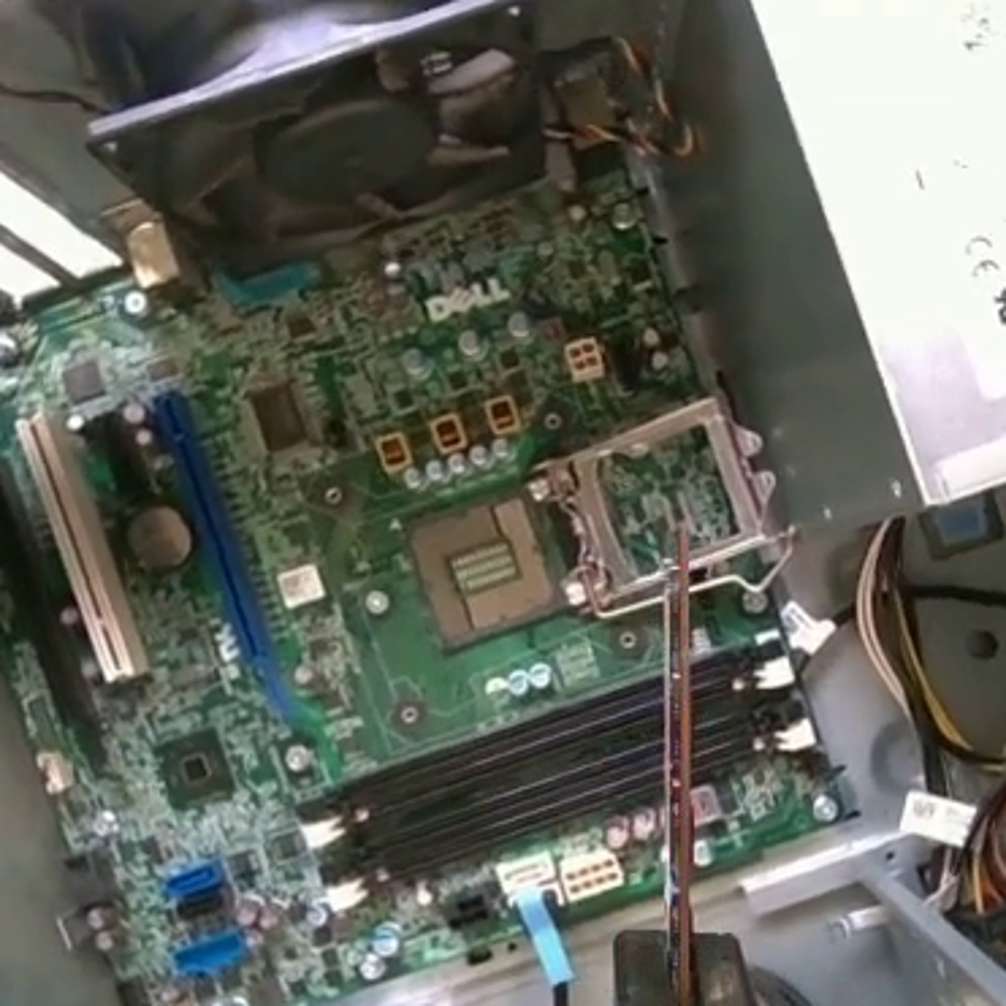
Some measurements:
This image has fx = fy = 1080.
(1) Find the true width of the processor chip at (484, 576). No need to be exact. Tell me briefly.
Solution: The processor chip at (484, 576) has a width of 41 mm.
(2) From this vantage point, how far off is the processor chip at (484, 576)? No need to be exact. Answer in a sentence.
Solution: The photo places the processor chip at (484, 576) at a depth of 348 mm.
